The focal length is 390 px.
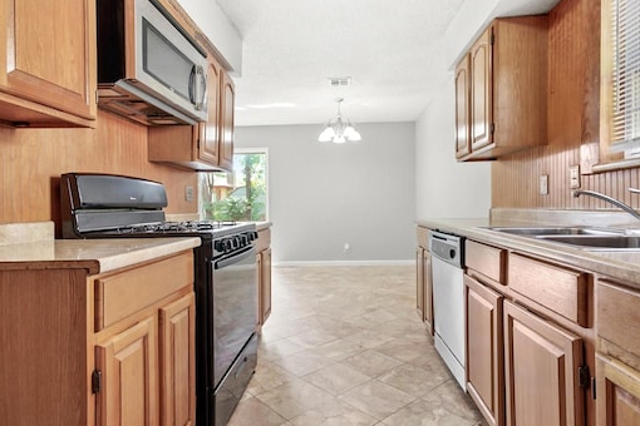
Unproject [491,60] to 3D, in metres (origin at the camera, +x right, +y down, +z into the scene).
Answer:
(1.04, -0.93, 2.31)

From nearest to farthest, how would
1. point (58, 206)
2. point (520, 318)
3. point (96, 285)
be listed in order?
point (96, 285)
point (520, 318)
point (58, 206)

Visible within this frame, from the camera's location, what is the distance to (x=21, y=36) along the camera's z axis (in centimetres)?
111

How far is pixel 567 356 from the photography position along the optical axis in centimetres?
104

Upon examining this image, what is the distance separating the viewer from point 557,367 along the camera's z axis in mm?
1085

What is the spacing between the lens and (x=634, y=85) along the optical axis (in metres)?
1.63

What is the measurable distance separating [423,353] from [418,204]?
3.79m

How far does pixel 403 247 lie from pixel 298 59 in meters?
3.79

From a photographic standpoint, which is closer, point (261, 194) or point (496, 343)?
point (496, 343)

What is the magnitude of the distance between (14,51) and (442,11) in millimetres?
2599

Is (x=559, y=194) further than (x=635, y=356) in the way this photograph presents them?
Yes

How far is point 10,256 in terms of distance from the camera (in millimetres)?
1066

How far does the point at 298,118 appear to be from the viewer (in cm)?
605

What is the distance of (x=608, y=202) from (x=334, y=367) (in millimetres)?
1759

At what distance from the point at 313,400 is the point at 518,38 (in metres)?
2.39

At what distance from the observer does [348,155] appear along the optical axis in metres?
6.43

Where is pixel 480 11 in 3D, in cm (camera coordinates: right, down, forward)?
(99, -125, 236)

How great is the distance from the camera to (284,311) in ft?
12.5

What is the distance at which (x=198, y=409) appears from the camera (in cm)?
167

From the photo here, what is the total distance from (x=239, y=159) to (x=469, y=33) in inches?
185

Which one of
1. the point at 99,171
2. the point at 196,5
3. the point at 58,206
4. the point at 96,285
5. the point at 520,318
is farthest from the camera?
the point at 196,5

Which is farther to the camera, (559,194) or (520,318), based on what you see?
(559,194)

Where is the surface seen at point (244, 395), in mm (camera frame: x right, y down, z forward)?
(-411, 991, 2160)
